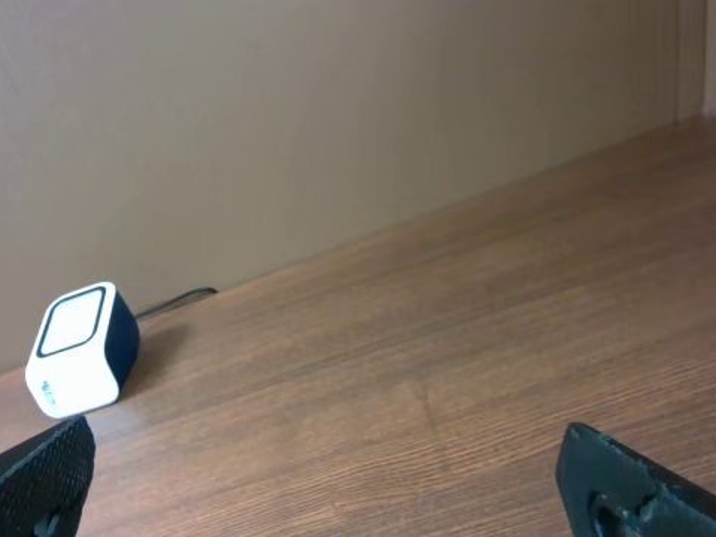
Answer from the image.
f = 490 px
Q: By how much does the camera's distance to the point at [109, 26] exceed its distance to the point at [627, 311] in centimetres? Just the number.
A: 10.8
Q: which of the point at [621, 390] and the point at [348, 248] does the camera see from farther away
A: point at [348, 248]
Q: Depth of the point at [485, 315] from the viewer in centimetres? Just the number.
A: 41.4
Q: I need to know: is the point at [263, 357] nearer the camera than the point at [497, 481] is? (Y/N)
A: N
Q: Please give distance of the point at [109, 26] from the point at [497, 481]. (Unit: centimetres) Just the number.
A: 53.7
Q: Find the distance between the point at [621, 390] and the point at [627, 311]. (Unit: centimetres) Just the number.
A: 8.2
